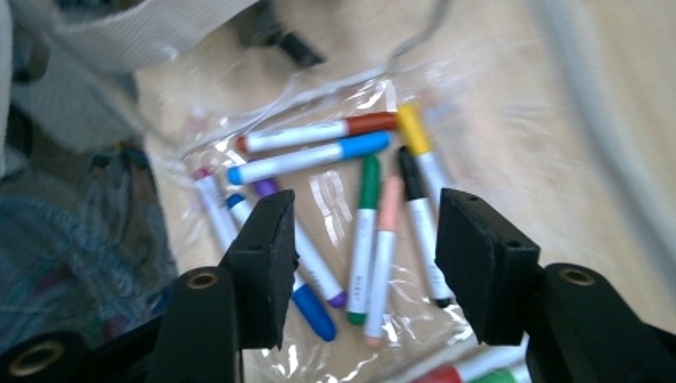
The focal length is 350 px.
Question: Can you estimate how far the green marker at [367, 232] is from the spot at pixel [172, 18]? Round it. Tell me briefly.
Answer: Estimated: 19 centimeters.

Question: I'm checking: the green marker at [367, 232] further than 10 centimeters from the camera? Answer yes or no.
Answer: yes

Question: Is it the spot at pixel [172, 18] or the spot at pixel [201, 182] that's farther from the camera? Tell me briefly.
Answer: That would be the spot at pixel [201, 182].

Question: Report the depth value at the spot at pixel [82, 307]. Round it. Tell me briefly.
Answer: 27 centimeters, roughly.

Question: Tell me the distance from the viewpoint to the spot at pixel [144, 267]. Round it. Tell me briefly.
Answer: The spot at pixel [144, 267] sits about 30 centimeters away.

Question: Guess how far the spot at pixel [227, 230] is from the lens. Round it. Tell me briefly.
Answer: It's 27 centimeters away.

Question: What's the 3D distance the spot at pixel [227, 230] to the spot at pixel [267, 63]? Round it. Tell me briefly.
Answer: It's about 15 centimeters.

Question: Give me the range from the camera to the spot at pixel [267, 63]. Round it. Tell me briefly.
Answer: Looks like 31 centimeters.

